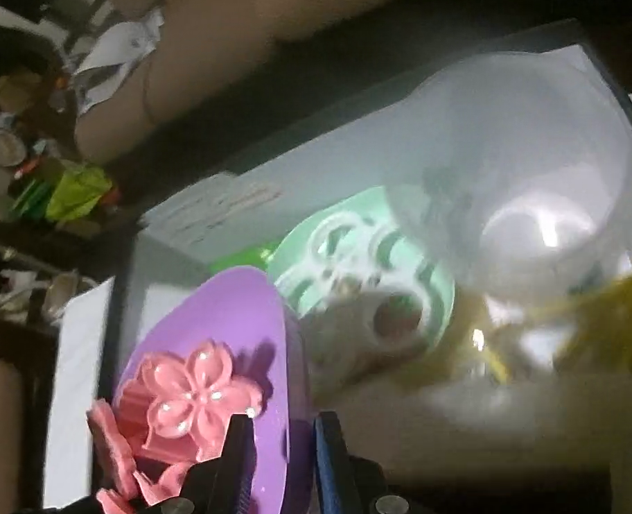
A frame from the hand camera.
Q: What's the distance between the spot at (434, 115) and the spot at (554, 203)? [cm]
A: It's about 7.1 centimeters.
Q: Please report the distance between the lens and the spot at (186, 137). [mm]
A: Around 907 millimeters.
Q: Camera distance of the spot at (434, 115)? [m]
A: 0.195 meters from the camera.
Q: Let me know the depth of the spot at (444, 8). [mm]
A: Roughly 592 millimeters from the viewpoint.
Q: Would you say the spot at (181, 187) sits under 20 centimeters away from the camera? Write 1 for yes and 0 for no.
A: 0
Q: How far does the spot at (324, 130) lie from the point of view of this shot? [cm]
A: The camera is 22.8 centimeters from the spot at (324, 130).
